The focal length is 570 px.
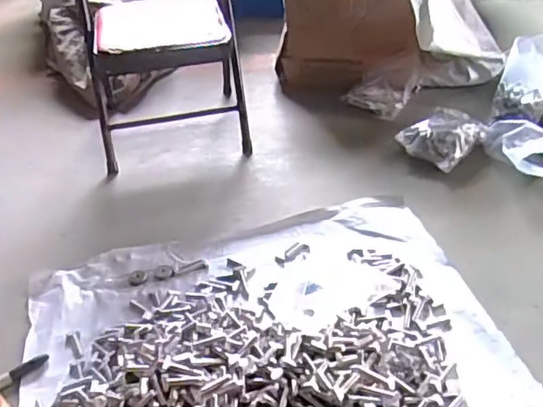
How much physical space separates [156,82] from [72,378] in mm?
948

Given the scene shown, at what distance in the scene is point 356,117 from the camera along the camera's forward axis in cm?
141.1

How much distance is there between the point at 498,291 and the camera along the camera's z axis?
983 millimetres

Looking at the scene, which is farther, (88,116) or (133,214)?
(88,116)

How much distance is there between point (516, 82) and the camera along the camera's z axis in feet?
4.07

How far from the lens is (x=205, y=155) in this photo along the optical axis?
1.31 m

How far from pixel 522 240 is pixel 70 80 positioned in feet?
3.95

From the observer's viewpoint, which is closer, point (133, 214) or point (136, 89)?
point (133, 214)

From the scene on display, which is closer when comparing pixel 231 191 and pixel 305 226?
pixel 305 226

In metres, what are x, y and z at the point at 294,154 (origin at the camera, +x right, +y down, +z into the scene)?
(0.052, -0.110, 1.274)

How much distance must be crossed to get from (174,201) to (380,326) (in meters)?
0.53

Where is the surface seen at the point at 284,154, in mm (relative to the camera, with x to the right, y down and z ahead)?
(29, -111, 1279)

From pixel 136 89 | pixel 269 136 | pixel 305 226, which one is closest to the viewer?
pixel 305 226

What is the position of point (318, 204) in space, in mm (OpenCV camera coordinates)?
(93, 1, 1127)

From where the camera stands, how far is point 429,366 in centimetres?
80.9

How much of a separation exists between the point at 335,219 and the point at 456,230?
0.763 ft

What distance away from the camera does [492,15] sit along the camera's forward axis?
5.641 ft

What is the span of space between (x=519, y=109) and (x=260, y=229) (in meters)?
0.63

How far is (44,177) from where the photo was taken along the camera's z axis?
4.270ft

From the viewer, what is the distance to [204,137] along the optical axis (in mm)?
1354

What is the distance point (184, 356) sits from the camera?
0.76 metres

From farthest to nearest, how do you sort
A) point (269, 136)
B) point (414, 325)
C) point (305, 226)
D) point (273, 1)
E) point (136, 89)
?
point (273, 1) > point (136, 89) > point (269, 136) > point (305, 226) > point (414, 325)

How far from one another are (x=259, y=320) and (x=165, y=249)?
0.25 meters
